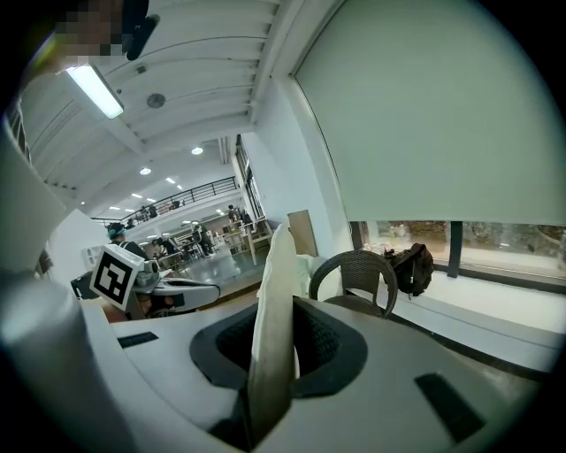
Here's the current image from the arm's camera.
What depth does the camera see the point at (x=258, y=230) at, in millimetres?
Roughly 2436 millimetres from the viewpoint.
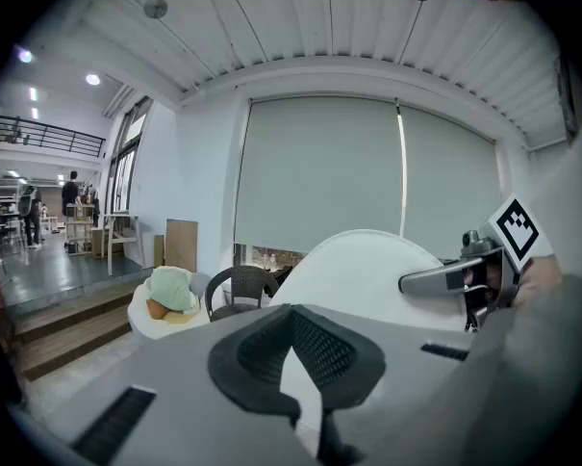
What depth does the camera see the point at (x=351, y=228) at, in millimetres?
Roughly 1351 millimetres from the viewpoint.
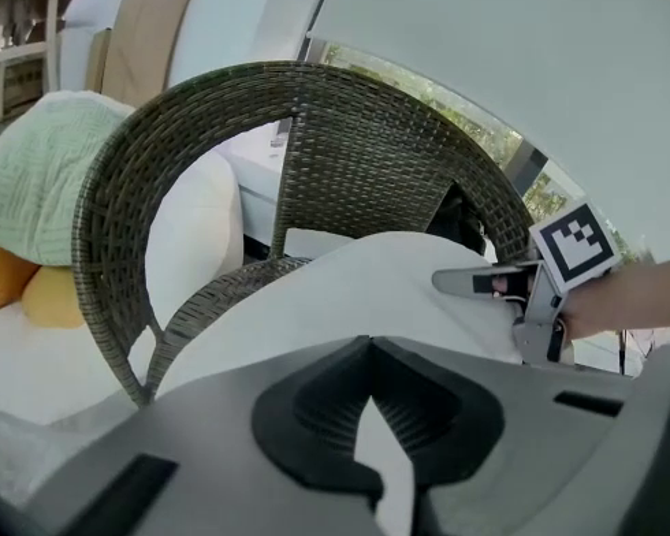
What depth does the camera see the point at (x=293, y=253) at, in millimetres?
Roughly 395 millimetres from the viewpoint.
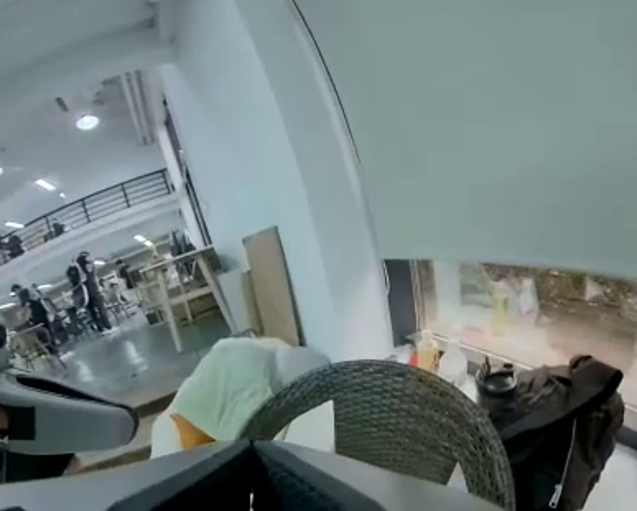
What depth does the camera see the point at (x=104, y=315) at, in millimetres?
Roughly 3348 millimetres from the viewpoint.
